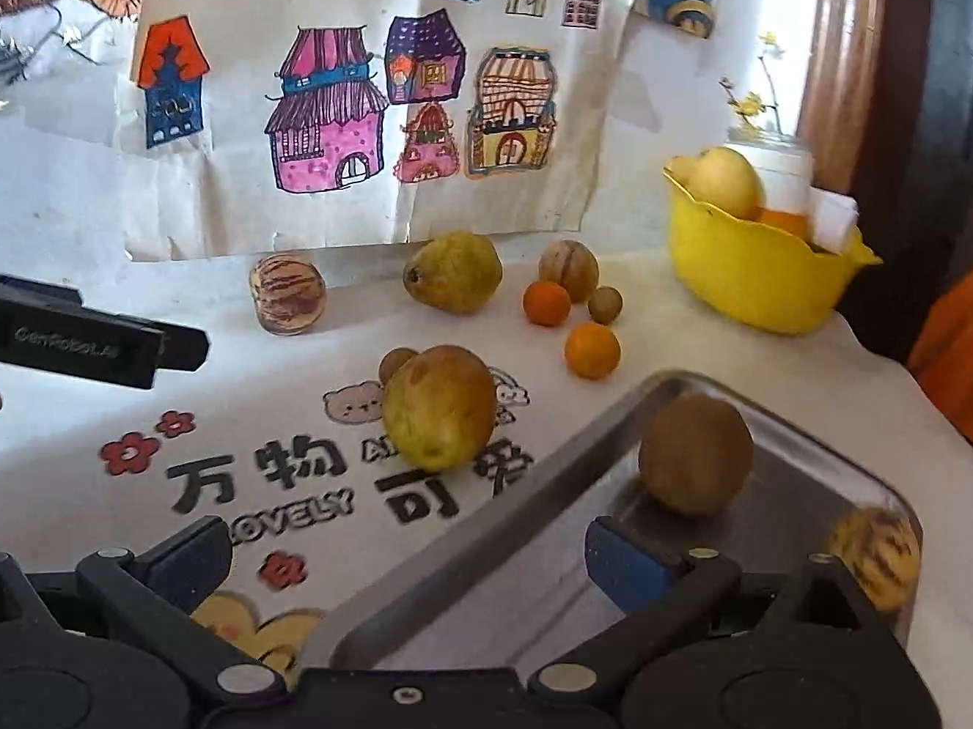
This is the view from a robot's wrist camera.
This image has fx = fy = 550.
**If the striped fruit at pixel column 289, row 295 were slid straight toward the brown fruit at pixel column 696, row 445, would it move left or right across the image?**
right

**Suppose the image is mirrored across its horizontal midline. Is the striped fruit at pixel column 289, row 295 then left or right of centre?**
left

